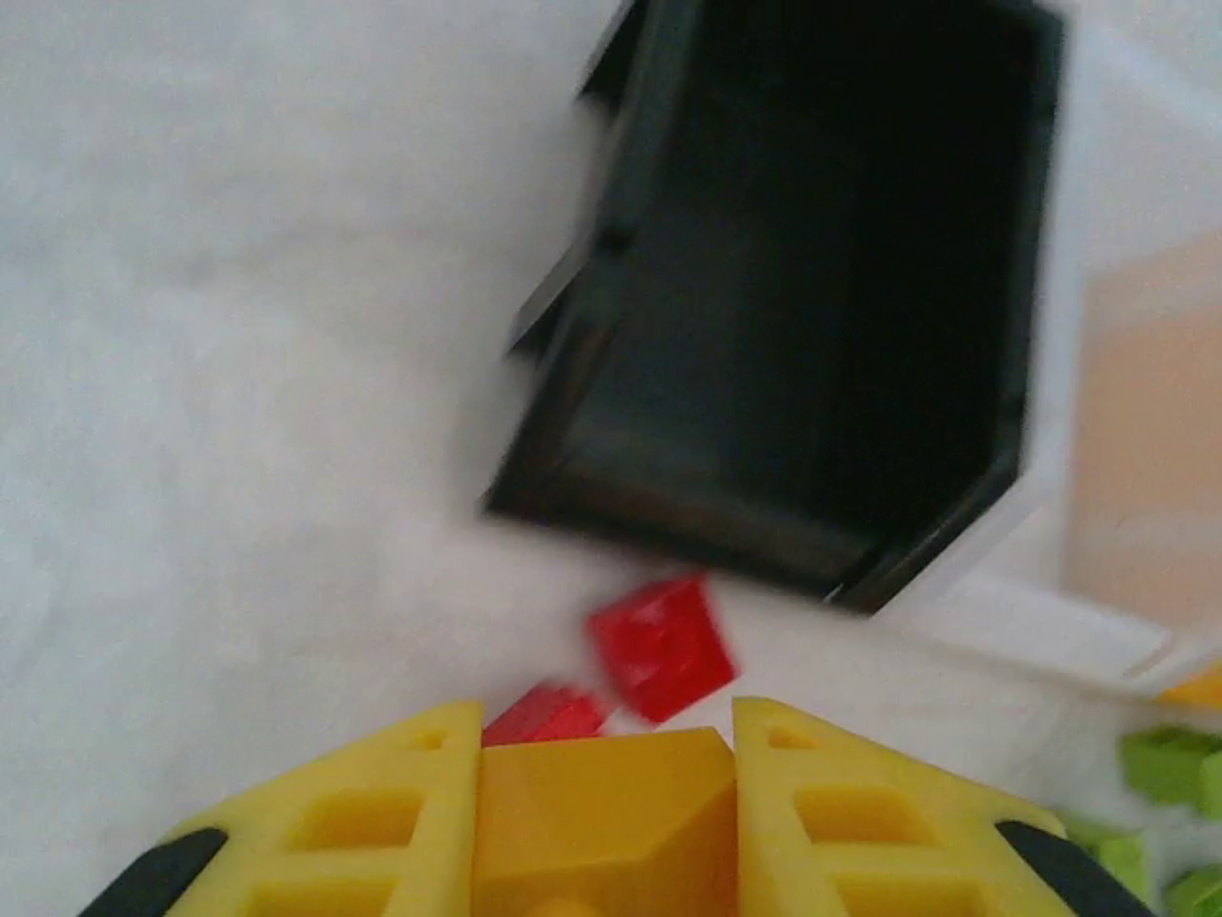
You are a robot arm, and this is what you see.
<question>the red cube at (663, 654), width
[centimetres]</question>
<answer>3.3 cm.</answer>
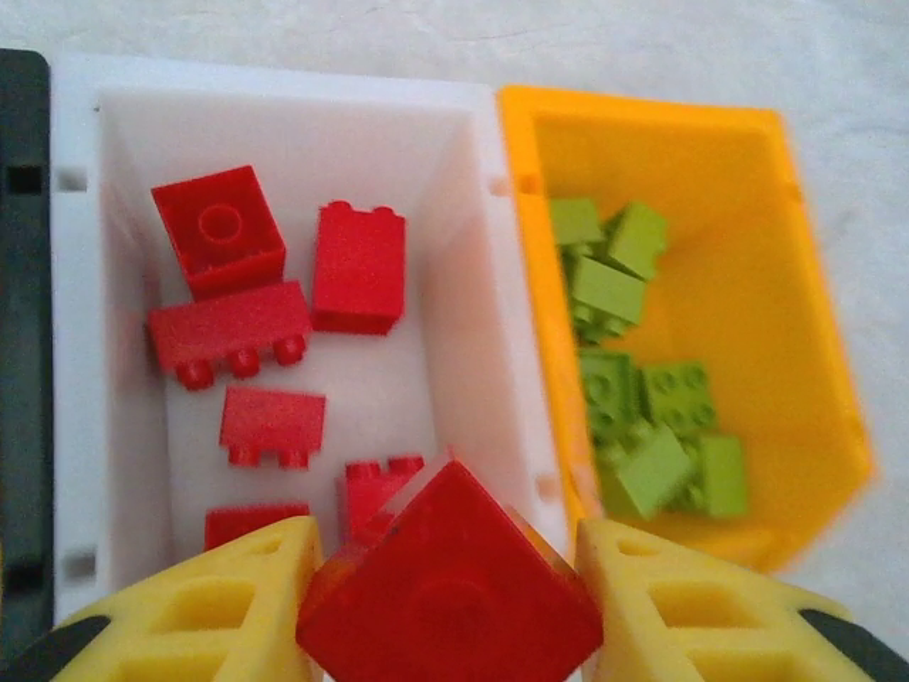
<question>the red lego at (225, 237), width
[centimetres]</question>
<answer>3.1 cm.</answer>
